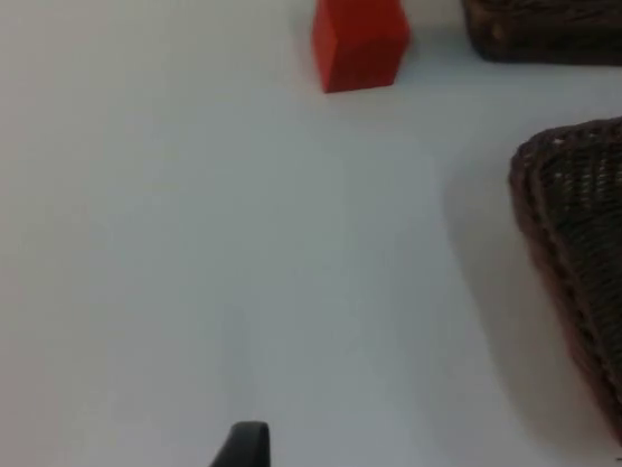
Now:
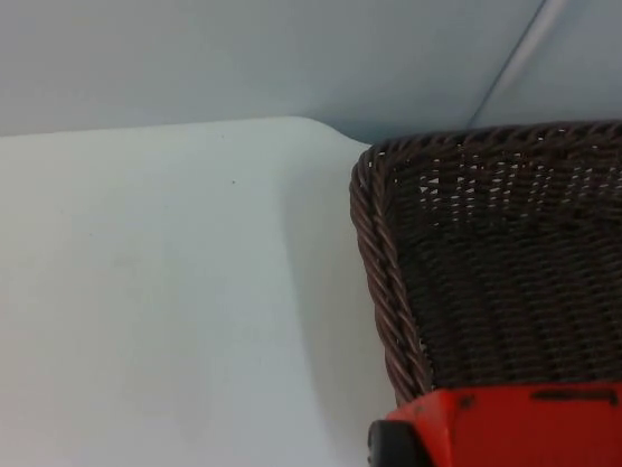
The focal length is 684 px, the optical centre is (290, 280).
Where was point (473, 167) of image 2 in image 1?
out of view
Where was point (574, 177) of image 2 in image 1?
out of view
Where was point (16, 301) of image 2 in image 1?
out of view
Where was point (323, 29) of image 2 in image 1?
out of view
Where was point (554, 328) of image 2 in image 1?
out of view
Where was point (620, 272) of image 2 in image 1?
out of view
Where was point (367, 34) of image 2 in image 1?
out of view
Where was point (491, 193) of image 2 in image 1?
out of view
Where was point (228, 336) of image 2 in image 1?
out of view
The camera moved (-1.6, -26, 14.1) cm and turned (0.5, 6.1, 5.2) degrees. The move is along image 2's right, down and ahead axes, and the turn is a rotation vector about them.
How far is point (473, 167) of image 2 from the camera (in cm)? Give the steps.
Same point in image 1: out of view, so can't triangulate
Depth ≈ 36.9 cm
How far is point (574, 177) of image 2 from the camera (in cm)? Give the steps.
Same point in image 1: out of view, so can't triangulate
Depth ≈ 38.9 cm
